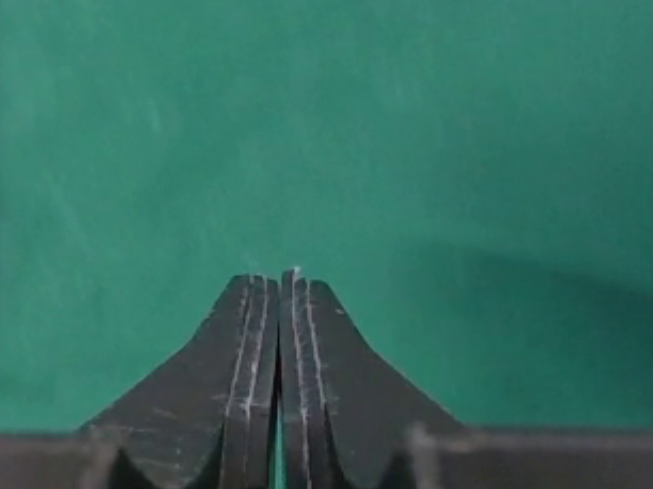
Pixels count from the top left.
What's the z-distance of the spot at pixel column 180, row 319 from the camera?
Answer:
22.1 cm
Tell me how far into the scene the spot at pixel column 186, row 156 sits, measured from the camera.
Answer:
21.0 cm
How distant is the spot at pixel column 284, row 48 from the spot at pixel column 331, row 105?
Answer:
1.8 cm
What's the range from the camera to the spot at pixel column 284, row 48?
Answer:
19.0 cm
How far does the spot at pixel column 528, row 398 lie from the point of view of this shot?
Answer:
17.9 cm
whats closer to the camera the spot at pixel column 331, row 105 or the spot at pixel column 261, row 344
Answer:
the spot at pixel column 261, row 344
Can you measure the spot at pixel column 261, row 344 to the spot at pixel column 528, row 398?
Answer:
8.9 cm
